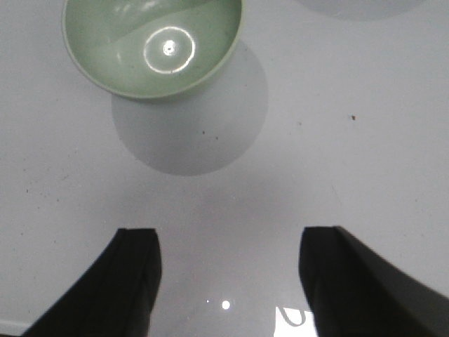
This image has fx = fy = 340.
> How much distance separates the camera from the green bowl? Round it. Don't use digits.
thirty-one centimetres
